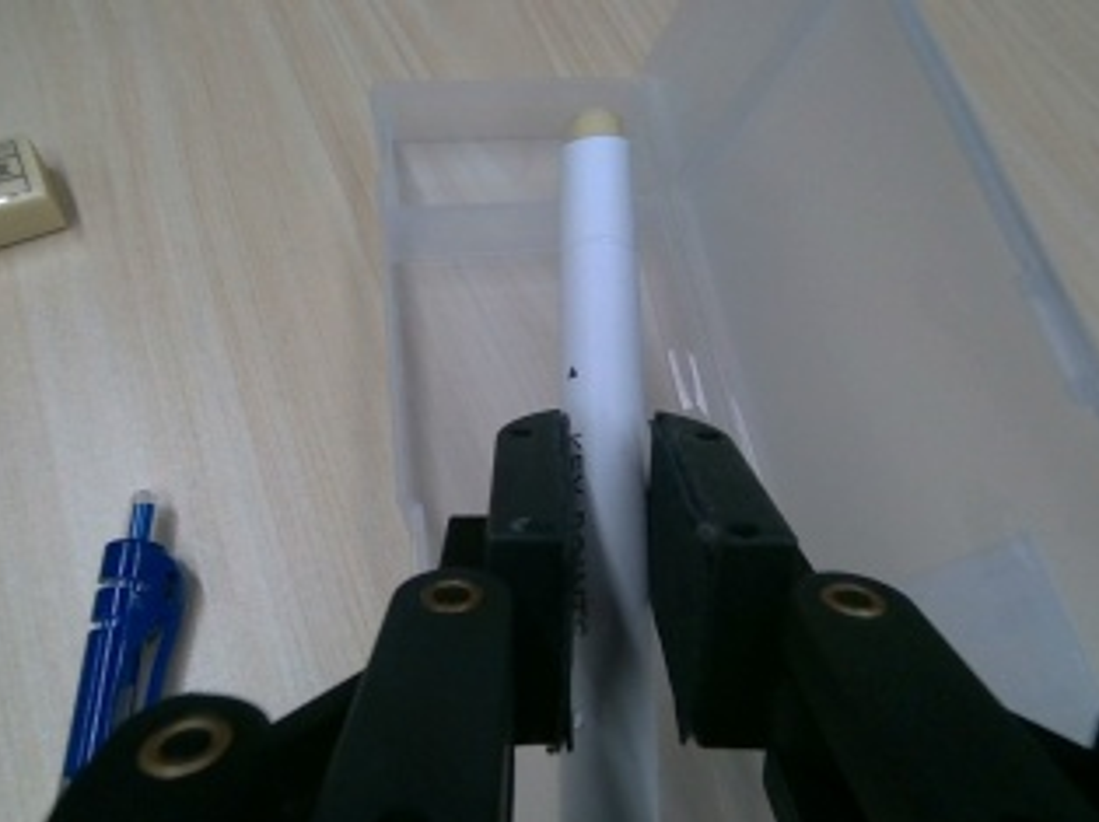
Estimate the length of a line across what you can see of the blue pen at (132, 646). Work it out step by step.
Physical size ≈ 1.5 cm
Edge pixels: (90, 638), (172, 654)
Size in pixels = sqrt((172 - 90)^2 + (654 - 638)^2) = 84 px
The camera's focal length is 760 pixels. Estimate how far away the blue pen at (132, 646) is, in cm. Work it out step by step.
Distance = focal length * physical size / size in pixels = 760 * 1.5 / 84 = 13.6 cm
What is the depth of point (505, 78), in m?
0.23
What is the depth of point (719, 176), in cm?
18.0
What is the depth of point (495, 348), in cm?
19.0
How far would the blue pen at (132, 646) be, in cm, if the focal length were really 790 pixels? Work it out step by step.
Distance = focal length * physical size / size in pixels = 790 * 1.5 / 84 = 14.1 cm
